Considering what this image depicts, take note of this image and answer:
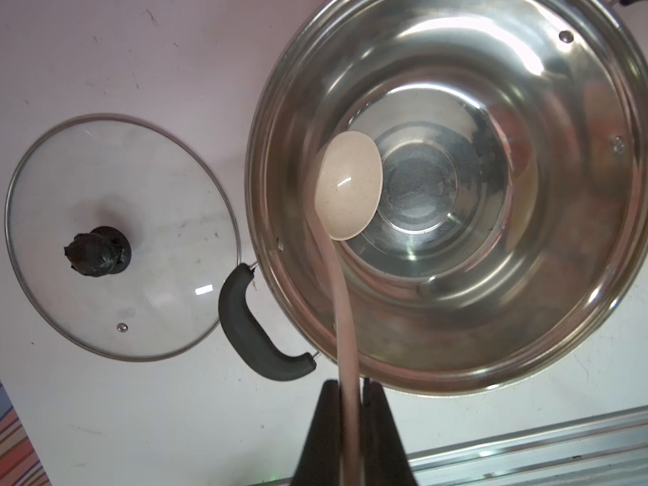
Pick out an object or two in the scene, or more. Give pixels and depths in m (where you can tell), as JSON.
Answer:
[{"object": "steel pot", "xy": [571, 265], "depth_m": 0.212}, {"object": "spoon", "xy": [349, 186], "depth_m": 0.262}, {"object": "glass lid", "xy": [112, 164]}]

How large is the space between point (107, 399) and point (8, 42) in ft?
1.211

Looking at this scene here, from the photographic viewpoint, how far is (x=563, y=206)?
0.740ft

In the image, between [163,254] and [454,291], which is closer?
[454,291]

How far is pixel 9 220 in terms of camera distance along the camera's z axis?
352mm

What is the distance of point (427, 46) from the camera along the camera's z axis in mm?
208

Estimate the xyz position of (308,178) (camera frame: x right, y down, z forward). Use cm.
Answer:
(-1.1, -5.1, 24.9)

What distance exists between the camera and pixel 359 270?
12.13 inches

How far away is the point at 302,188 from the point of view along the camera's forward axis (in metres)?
0.247

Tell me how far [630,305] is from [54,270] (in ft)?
2.048

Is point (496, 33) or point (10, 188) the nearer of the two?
point (496, 33)

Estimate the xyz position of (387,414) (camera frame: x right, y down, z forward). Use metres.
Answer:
(0.017, 0.042, 0.079)

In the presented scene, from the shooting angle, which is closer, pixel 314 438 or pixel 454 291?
pixel 314 438

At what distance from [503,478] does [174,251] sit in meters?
0.457

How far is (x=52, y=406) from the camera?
0.403 metres

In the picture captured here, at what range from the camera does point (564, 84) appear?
0.615 feet

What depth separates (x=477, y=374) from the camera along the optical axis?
0.713ft

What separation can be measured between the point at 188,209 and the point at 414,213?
0.234 meters
